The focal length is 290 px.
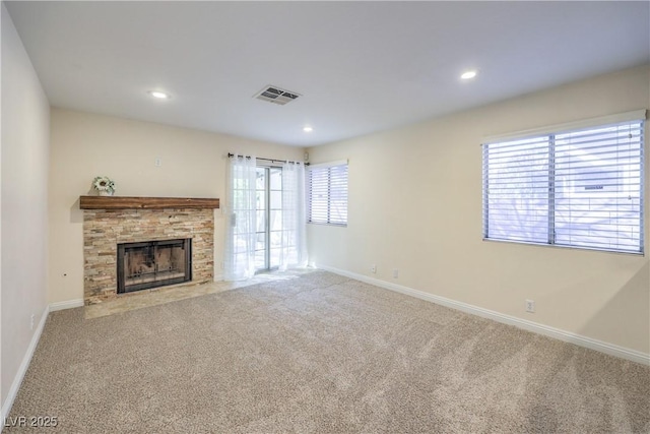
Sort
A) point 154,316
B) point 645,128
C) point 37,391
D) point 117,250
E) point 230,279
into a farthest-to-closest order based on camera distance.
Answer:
point 230,279 > point 117,250 > point 154,316 > point 645,128 > point 37,391

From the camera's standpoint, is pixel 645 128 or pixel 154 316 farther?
pixel 154 316

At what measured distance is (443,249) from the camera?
3.83 meters

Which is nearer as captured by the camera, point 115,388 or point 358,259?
point 115,388

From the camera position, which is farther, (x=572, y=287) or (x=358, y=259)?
(x=358, y=259)

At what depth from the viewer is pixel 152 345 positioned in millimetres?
2711

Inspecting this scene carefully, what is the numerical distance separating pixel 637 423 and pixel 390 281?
2.88 meters

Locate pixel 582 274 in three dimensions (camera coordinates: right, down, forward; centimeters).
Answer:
(243, 55, 276)

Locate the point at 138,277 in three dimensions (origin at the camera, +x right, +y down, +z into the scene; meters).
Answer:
(-2.74, 0.90, 4.30)

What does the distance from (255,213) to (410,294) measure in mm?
2915

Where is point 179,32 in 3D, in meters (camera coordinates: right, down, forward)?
(-1.01, -1.28, 2.03)

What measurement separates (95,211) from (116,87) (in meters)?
1.76

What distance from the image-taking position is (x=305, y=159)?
19.8 ft

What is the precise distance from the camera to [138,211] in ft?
13.6

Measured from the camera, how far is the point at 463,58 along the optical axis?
2.35m

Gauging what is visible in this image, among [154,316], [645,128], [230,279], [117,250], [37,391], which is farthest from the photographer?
[230,279]

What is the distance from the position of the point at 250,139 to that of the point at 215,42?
316cm

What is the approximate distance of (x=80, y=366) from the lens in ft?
7.67

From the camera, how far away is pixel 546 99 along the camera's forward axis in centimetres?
295

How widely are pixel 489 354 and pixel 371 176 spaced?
2.98 meters

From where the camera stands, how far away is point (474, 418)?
182 centimetres

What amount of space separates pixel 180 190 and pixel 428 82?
378cm

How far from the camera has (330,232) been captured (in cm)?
559
